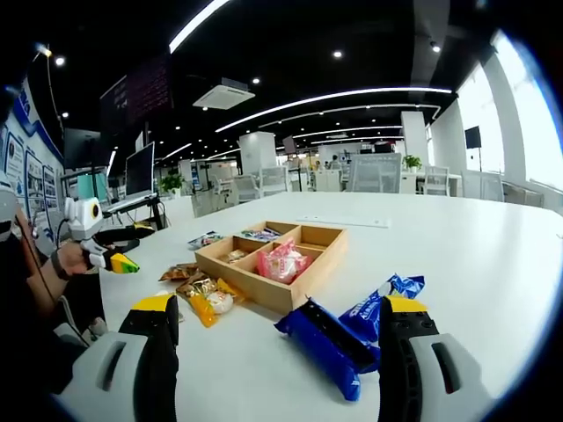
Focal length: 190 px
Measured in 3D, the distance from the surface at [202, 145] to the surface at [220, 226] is 545 cm.
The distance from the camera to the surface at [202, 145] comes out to 512 cm.
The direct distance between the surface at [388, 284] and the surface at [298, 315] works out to 11 cm.
